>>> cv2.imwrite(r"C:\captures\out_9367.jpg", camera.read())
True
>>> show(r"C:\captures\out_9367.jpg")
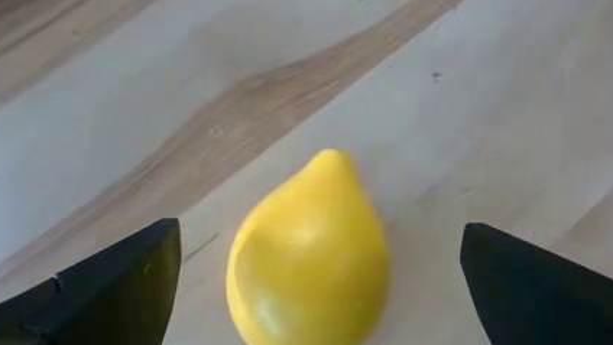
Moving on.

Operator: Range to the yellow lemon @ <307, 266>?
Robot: 0.11 m
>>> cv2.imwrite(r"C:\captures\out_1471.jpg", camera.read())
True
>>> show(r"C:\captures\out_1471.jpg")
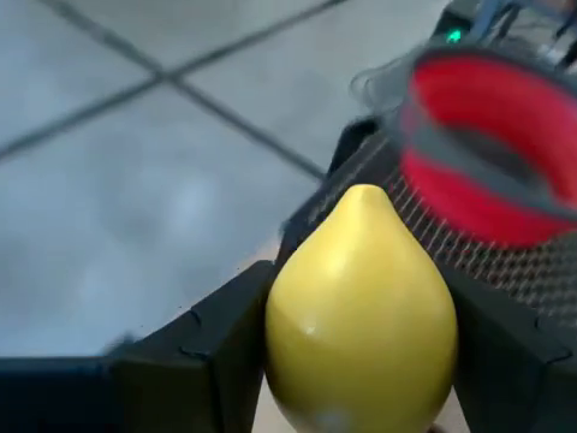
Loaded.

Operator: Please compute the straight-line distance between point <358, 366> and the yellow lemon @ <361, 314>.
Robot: 0.01 m
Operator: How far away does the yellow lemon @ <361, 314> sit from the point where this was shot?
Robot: 0.07 m
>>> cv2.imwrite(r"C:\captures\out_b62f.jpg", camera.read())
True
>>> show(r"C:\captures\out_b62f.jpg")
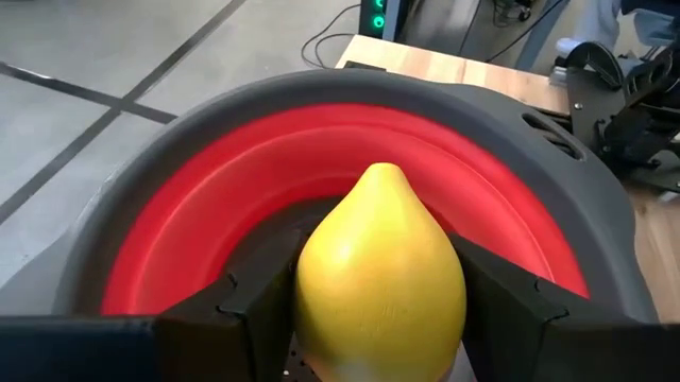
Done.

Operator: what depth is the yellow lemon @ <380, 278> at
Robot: 0.07 m
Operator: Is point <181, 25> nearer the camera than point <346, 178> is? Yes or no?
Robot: No
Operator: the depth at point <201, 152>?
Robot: 0.15 m
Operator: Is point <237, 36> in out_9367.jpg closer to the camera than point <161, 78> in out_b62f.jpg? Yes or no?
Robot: Yes
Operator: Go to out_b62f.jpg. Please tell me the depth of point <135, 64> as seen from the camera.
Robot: 1.87 m
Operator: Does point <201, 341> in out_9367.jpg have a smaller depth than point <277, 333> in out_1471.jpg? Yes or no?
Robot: No
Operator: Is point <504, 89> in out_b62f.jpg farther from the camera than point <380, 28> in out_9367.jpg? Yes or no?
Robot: Yes
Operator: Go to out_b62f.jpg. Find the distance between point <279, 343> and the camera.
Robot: 0.08 m
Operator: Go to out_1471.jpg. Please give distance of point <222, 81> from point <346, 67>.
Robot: 0.76 m
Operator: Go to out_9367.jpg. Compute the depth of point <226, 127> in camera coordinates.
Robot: 0.15 m
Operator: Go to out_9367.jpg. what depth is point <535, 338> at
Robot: 0.08 m
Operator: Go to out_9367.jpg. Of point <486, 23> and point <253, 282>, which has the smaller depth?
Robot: Point <253, 282>
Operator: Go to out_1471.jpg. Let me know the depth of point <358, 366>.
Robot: 0.07 m
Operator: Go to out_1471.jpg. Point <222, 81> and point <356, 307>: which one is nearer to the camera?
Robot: Point <356, 307>
